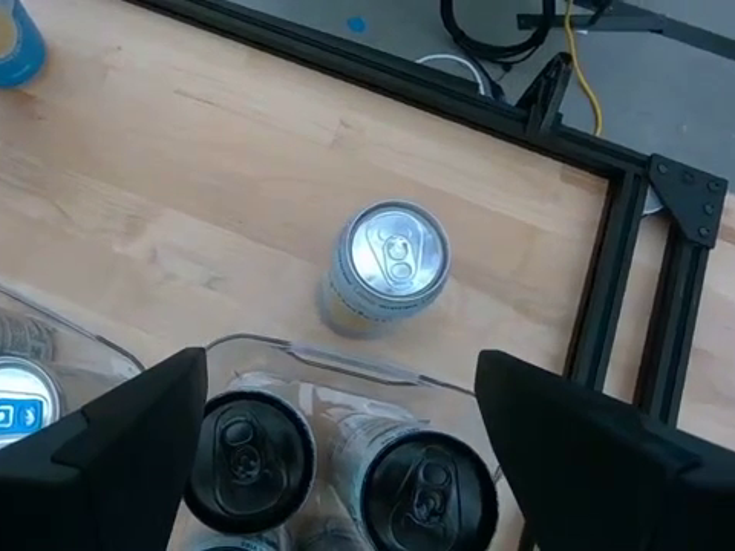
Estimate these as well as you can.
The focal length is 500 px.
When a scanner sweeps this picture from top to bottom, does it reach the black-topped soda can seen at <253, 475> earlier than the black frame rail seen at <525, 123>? no
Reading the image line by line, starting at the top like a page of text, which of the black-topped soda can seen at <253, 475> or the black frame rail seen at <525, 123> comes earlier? the black frame rail
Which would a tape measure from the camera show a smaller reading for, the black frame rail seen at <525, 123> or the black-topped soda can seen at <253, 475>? the black-topped soda can
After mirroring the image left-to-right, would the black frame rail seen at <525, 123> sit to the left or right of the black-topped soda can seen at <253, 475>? left
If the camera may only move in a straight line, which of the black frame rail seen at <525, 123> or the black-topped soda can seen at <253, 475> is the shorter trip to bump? the black-topped soda can
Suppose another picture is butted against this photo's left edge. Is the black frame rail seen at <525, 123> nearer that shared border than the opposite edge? no
